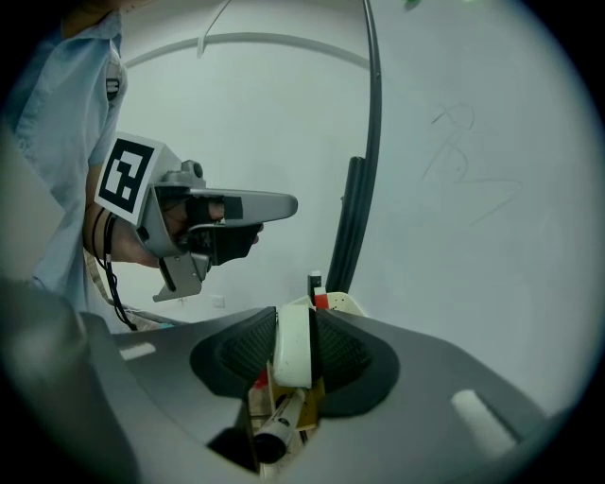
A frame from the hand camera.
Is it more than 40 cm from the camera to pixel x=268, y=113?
yes
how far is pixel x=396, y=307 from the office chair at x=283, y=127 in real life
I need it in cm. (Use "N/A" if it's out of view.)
N/A
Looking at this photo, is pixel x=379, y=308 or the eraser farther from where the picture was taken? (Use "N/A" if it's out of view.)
I think pixel x=379, y=308.
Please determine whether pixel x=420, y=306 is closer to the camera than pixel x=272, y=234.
yes
